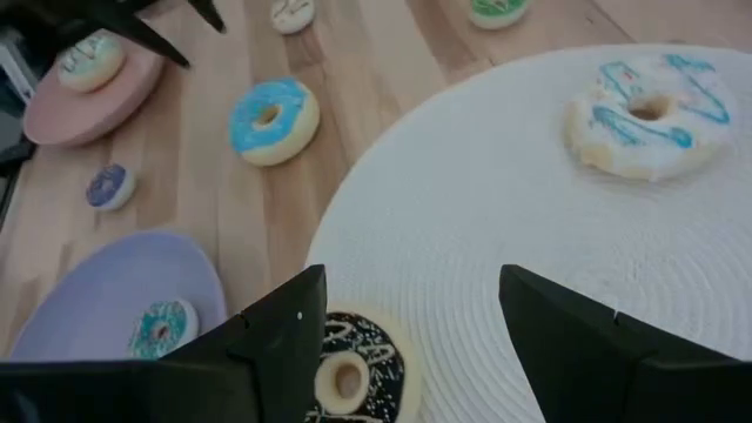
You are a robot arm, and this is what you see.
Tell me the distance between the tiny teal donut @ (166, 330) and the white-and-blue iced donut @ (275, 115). I'd say 18.5 cm.
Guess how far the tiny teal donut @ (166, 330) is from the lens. It's roughly 26.5 cm from the lens.
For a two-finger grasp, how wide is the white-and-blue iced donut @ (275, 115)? Best guess: 7.8 cm.
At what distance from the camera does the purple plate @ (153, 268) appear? It's roughly 30.8 cm from the lens.
